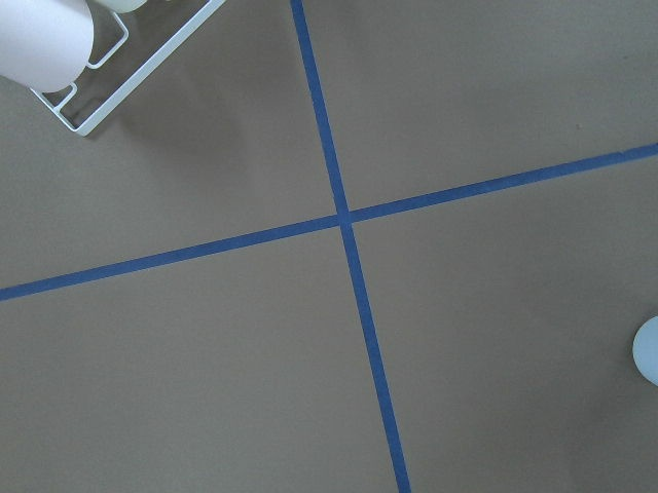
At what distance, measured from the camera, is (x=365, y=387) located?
0.389 m

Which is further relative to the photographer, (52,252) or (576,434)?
(52,252)

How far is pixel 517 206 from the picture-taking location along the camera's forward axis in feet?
1.287

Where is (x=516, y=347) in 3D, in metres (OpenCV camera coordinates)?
(0.151, 0.079, 0.386)

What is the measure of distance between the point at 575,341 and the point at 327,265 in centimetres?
20.9

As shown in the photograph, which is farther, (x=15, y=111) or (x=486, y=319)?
(x=15, y=111)

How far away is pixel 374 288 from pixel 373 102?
15.6 centimetres

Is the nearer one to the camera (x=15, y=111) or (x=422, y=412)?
(x=422, y=412)

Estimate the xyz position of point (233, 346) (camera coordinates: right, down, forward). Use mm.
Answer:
(-79, 81, 396)

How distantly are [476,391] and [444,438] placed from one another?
0.045 meters

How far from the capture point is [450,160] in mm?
397

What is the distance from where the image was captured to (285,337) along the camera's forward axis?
1.294 feet

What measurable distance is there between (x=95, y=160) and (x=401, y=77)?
27.1 cm

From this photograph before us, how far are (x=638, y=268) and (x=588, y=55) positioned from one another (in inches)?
7.11

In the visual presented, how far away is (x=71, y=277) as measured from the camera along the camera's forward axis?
405mm

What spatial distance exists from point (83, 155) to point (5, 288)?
5.18 inches

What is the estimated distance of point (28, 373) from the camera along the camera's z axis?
0.402 metres

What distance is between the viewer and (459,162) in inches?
15.61

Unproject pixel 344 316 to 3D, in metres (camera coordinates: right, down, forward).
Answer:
(0.013, 0.056, 0.393)

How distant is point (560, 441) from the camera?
14.96 inches

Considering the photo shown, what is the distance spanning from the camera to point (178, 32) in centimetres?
40.3
